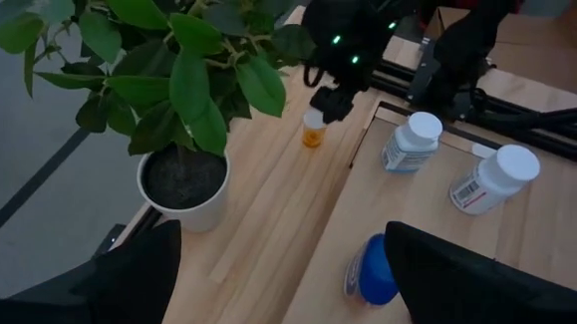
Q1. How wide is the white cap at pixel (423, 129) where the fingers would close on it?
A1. About 38 millimetres.

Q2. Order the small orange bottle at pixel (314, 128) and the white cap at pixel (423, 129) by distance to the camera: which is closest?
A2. The white cap.

